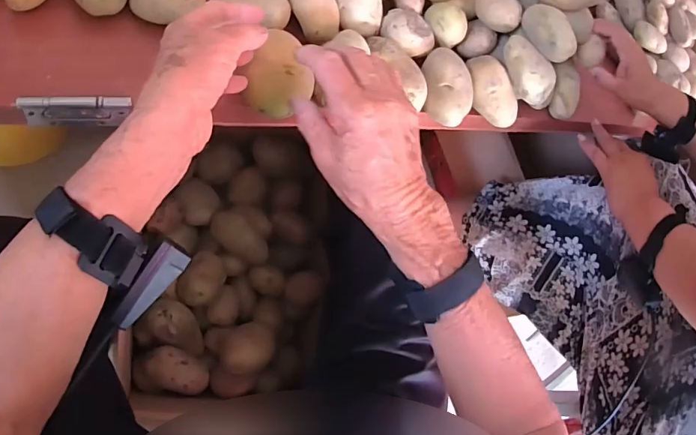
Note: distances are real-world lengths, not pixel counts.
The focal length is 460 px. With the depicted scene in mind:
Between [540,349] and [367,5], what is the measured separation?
0.858 meters

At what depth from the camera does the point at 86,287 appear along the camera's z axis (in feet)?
0.721

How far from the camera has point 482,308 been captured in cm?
30.9

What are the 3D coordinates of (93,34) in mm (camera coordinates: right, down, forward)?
(-223, -159, 340)

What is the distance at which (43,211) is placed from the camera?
206mm

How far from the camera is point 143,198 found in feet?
0.772

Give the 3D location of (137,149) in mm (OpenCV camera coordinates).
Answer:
(-111, -35, 224)

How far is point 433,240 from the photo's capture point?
305mm

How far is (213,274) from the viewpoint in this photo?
0.572 m

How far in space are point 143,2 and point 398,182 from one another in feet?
0.901

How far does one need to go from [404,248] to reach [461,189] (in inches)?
21.36

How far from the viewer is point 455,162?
808mm

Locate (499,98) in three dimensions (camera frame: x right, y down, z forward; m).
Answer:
(0.166, -0.122, 0.468)

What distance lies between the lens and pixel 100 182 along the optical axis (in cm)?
21.7

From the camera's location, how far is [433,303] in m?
0.307
